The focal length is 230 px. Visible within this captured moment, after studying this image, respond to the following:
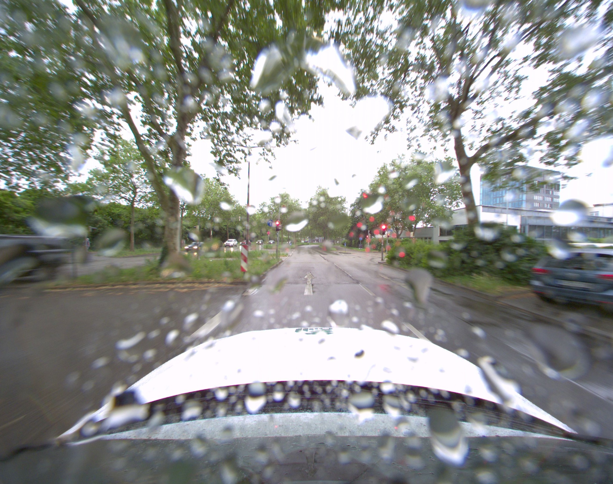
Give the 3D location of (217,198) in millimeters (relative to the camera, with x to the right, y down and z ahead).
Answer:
(-17332, -7786, 42699)

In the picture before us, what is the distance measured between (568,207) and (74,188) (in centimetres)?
11332

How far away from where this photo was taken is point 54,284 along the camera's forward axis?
8.28 meters

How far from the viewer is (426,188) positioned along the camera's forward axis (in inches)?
1638

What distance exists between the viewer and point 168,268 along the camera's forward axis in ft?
31.3

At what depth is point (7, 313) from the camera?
5.09 m

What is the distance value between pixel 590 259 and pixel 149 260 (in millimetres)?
17631

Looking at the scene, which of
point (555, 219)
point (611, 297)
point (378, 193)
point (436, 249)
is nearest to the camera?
point (611, 297)

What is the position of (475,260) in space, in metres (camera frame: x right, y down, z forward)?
(6.57, 0.78, 9.15)

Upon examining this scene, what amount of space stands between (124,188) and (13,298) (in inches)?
891

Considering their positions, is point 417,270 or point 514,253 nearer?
point 514,253

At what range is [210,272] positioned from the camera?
28.3 ft

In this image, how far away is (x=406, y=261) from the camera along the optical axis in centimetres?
1382

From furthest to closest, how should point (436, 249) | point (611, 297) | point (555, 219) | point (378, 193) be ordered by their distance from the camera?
point (555, 219) > point (378, 193) > point (436, 249) > point (611, 297)

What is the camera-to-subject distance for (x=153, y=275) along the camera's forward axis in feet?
29.2

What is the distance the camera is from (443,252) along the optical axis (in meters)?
10.4

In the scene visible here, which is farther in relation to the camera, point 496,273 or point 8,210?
point 8,210

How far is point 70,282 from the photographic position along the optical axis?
8.39m

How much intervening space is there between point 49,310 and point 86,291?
7.61 feet

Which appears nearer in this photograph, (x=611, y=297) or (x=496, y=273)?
(x=611, y=297)

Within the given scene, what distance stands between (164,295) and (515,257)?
11.7m

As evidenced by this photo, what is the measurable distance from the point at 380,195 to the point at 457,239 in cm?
3370

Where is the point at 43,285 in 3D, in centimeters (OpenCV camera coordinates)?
(-931, 154, 800)
